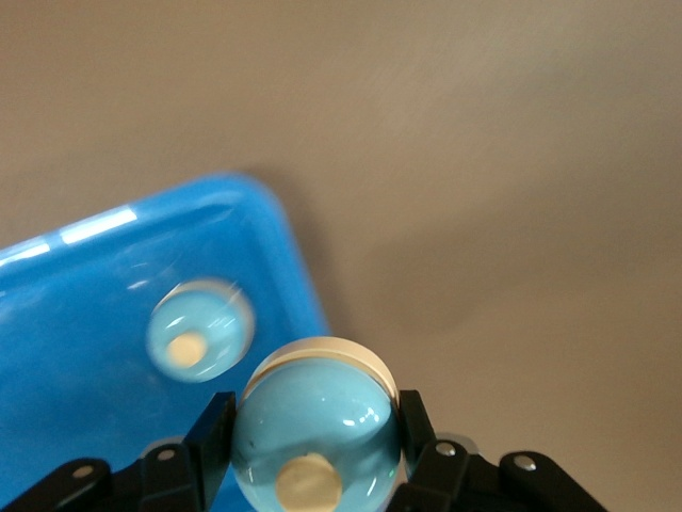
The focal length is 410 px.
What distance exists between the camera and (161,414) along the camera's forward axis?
0.29 m

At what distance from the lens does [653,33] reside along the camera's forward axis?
259 mm

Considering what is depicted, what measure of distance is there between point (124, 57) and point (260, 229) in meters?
0.13

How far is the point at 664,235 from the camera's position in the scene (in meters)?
0.29

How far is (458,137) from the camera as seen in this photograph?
0.27 m

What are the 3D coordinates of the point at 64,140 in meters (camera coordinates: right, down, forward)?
(-0.173, -0.073, 0.253)

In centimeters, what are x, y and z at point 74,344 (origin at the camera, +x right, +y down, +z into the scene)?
(-18.2, 5.8, 27.5)

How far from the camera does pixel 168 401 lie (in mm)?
288

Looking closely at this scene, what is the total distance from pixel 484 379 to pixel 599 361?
0.288 feet

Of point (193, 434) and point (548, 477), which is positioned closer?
point (548, 477)

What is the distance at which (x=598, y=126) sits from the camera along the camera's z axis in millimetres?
269

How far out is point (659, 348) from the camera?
0.30 metres

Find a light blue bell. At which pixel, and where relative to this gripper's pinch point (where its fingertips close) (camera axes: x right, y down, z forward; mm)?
(315, 421), offset (2, -10, -39)

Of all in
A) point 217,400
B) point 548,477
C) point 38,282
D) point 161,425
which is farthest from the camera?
point 161,425

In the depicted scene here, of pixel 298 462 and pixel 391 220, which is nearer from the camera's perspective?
pixel 298 462

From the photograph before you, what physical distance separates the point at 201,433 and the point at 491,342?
22.8 cm

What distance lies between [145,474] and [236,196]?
0.526 ft

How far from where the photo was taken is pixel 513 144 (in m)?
0.27
